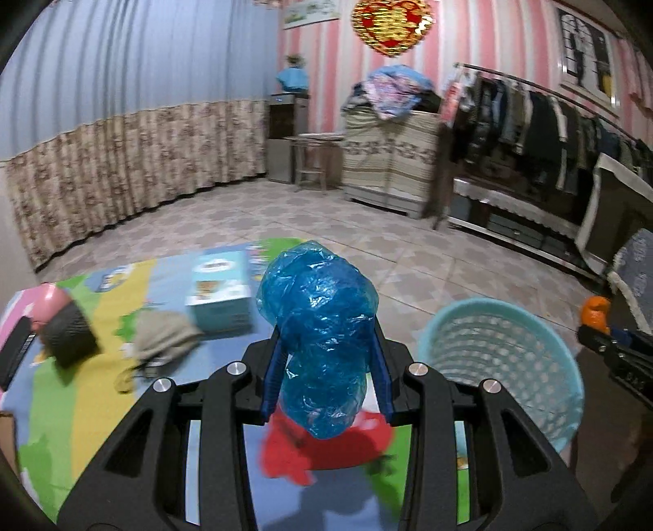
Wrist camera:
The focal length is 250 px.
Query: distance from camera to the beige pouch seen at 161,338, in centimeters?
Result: 22 centimetres
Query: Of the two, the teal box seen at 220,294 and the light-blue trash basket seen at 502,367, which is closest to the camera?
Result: the teal box
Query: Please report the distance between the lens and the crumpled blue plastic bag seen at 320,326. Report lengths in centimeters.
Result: 9 centimetres
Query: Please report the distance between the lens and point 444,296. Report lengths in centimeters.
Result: 110 centimetres
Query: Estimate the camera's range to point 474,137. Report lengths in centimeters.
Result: 134 centimetres
